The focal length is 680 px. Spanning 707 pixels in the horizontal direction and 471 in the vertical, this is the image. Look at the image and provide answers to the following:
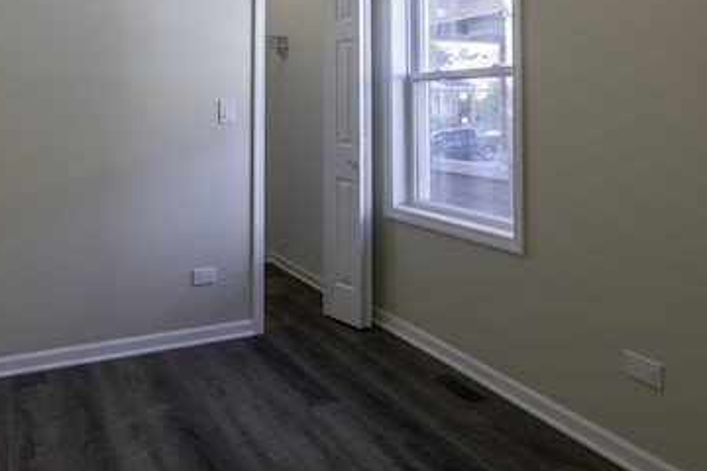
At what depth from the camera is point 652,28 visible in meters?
2.20

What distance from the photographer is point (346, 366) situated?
3.46 metres

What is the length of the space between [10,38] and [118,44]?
1.58ft

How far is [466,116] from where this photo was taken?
336 centimetres

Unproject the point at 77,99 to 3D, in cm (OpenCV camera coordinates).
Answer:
(-137, -68, 342)

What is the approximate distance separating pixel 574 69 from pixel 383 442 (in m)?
1.60

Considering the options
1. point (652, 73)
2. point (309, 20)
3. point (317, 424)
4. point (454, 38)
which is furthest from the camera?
point (309, 20)

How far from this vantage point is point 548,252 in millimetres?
2743

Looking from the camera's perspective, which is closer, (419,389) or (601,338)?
(601,338)

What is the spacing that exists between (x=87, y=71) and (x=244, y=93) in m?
0.81

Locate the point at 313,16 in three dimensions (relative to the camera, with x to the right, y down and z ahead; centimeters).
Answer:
(-28, -155, 477)

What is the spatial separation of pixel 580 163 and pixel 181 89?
2149 mm

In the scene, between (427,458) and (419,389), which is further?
(419,389)

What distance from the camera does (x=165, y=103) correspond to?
362 centimetres

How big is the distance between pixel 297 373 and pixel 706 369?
186 cm

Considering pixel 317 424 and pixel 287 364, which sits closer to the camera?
pixel 317 424

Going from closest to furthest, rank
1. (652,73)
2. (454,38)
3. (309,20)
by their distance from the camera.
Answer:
(652,73) < (454,38) < (309,20)

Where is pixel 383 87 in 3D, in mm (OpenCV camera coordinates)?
(178, -849, 3853)

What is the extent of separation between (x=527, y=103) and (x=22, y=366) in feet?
8.82

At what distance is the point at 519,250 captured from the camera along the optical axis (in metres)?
2.89

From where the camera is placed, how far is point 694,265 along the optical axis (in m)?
2.14

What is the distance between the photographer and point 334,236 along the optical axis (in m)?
4.15

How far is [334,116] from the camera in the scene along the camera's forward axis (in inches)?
160
